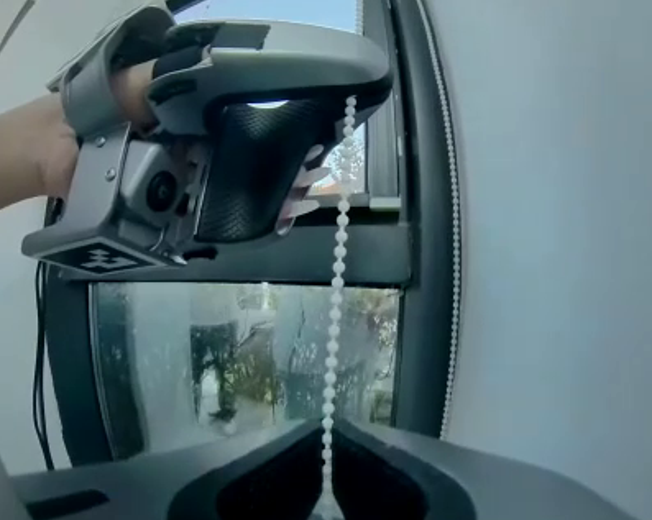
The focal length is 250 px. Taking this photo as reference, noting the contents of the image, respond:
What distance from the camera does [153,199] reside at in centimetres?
10.8

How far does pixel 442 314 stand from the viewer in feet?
0.622

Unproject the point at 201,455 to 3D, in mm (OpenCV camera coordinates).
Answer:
(-32, 48, 47)

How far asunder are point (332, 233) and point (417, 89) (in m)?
0.173

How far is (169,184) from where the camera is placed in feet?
0.370

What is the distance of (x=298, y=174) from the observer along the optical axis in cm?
12.7

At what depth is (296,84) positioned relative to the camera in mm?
113

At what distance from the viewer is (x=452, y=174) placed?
0.661 feet

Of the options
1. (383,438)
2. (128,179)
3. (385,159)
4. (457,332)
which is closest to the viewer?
(383,438)

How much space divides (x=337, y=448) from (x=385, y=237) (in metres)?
0.222

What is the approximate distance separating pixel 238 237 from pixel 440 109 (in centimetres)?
21.6

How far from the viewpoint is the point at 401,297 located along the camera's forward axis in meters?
0.265

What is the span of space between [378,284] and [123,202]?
22.8 cm

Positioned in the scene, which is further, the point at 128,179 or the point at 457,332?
the point at 457,332

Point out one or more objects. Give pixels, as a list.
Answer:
- bead chain [334, 312]

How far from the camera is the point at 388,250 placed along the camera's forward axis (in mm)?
260

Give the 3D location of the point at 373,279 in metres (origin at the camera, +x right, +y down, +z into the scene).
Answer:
(0.050, 0.020, 0.259)

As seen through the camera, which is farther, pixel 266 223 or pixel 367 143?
pixel 367 143
